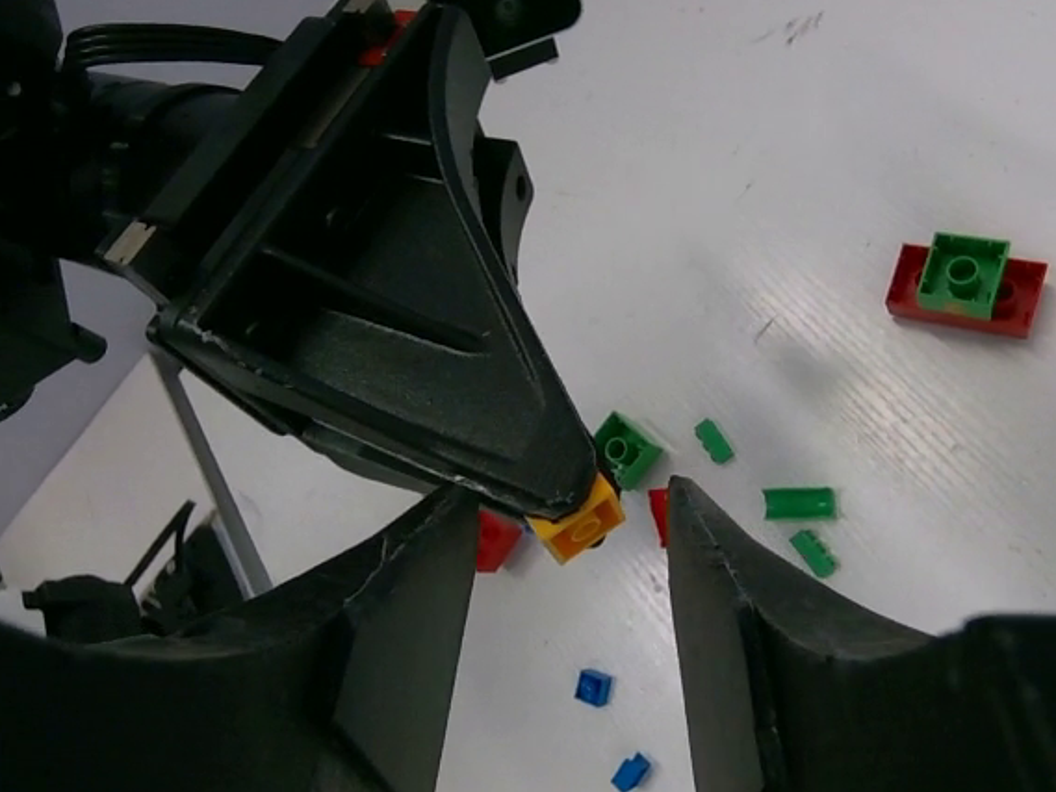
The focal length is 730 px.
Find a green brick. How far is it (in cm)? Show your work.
Pixel: (965, 266)
Endpoints: (955, 312), (969, 237)
Size in the image = sqrt((969 - 955)^2 + (312 - 237)^2) = 76 px
Real size: about 3.5 cm
Distance from the camera = focal length * real size / size in the image = 730 * 3.5 / 76 = 33.6 cm
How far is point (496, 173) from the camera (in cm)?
20.0
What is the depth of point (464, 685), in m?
0.44
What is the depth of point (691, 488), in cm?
13.5
